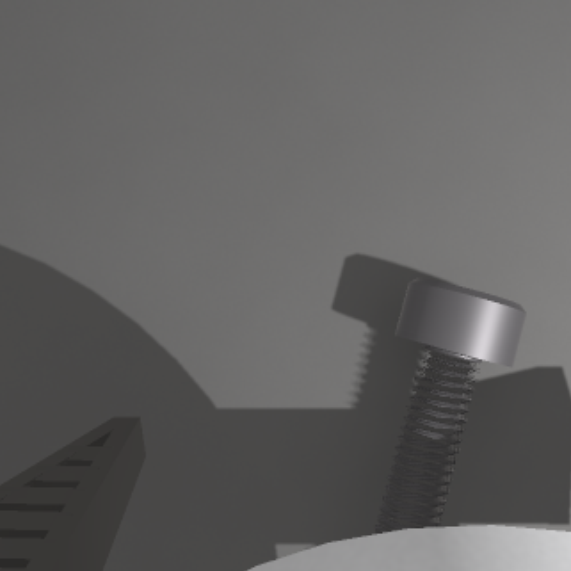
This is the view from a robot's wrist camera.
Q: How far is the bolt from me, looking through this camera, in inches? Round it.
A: Somewhere near 5 inches.
